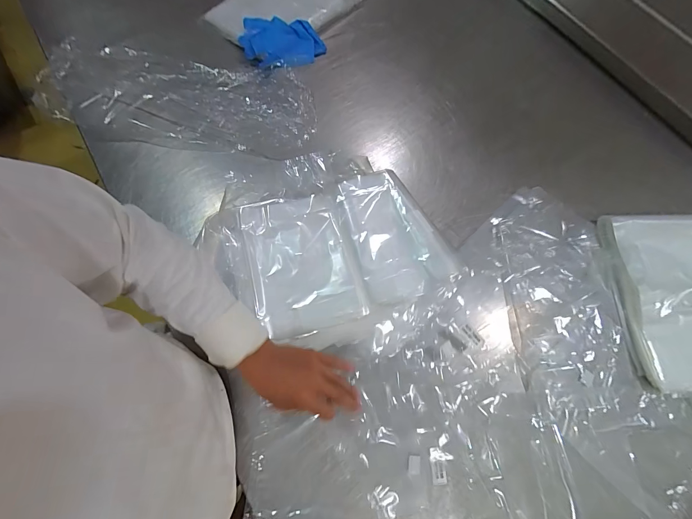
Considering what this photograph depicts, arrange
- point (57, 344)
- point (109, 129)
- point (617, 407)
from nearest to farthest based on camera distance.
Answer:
point (57, 344)
point (617, 407)
point (109, 129)

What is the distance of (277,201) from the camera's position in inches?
22.06

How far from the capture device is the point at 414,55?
0.772 meters

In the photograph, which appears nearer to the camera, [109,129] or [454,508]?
[454,508]

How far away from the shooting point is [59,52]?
0.654 m

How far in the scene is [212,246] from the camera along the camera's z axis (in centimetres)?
50.9

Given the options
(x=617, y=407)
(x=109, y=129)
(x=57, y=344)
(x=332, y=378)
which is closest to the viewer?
(x=57, y=344)

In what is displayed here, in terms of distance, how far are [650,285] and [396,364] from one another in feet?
1.440

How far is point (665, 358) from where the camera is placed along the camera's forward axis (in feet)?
1.630

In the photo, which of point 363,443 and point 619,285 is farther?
point 619,285

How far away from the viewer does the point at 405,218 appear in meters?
0.537

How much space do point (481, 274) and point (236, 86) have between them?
24.72 inches

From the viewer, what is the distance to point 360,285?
50.4 centimetres

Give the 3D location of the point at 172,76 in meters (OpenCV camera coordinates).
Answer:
(-0.379, -0.398, 0.689)

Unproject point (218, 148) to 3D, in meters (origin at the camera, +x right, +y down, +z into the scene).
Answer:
(-0.254, -0.222, 0.633)

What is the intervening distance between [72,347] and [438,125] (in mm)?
681

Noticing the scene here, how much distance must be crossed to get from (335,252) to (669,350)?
1.812ft

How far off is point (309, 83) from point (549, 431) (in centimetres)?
78.5

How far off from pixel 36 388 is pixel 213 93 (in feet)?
2.149

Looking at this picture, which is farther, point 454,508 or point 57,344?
point 454,508

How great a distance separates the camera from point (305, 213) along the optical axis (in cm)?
54.6

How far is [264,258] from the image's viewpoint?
51.7 centimetres

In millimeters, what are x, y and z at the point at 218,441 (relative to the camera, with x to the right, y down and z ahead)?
(-153, 218, 380)
